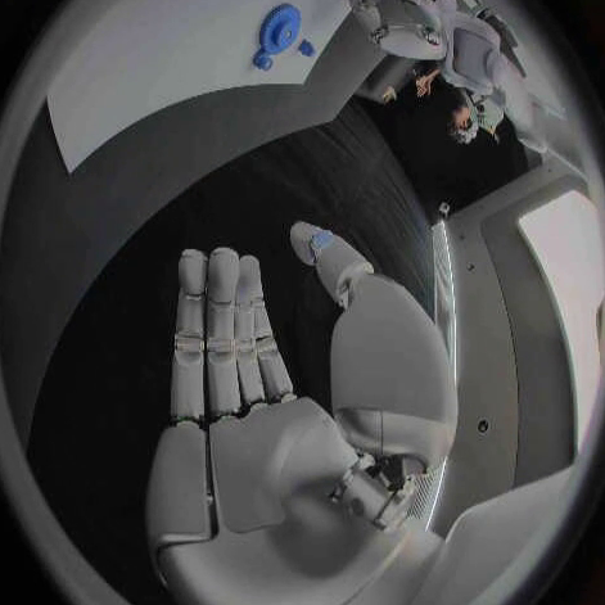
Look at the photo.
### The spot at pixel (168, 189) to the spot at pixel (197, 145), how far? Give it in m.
Somewhere around 0.069 m.

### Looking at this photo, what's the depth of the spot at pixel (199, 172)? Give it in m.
About 0.238 m.

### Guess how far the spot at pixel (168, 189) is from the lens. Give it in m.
Depth: 0.195 m.

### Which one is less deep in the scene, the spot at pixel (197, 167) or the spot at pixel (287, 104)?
The spot at pixel (197, 167).

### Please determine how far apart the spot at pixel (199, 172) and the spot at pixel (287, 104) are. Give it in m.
It's about 0.224 m.

